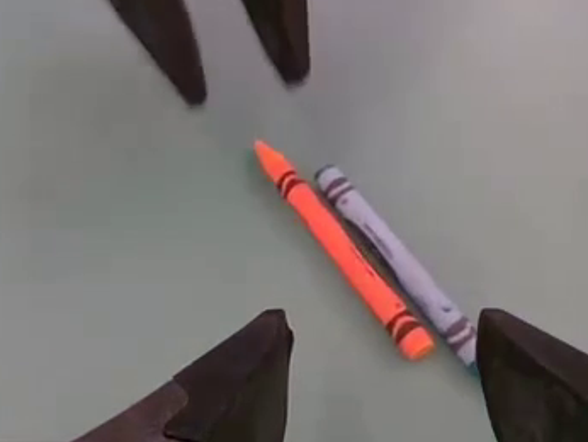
Check whether the orange crayon at (405,328) sits less than 3 inches away from the jaw tips. Answer yes or no. -> yes
Tell me whether the blue-grey crayon at (439,310) is left or right of the end effector. -> right
Camera-to-blue-grey crayon at (439,310) range? -> 6.5 inches
